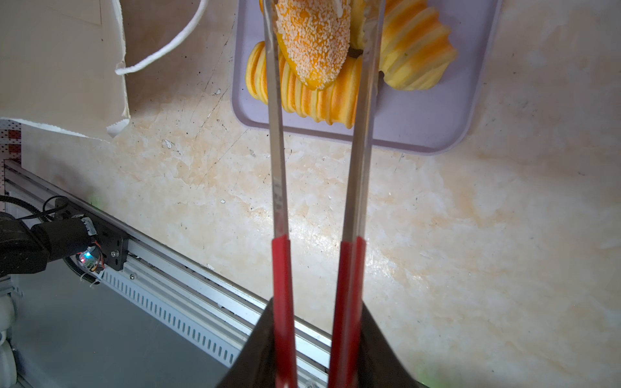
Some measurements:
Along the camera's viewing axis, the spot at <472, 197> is 0.218 metres out.
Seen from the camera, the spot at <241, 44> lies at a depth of 0.273 metres.
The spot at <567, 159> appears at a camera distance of 0.192 metres.
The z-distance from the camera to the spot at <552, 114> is 0.192 metres.
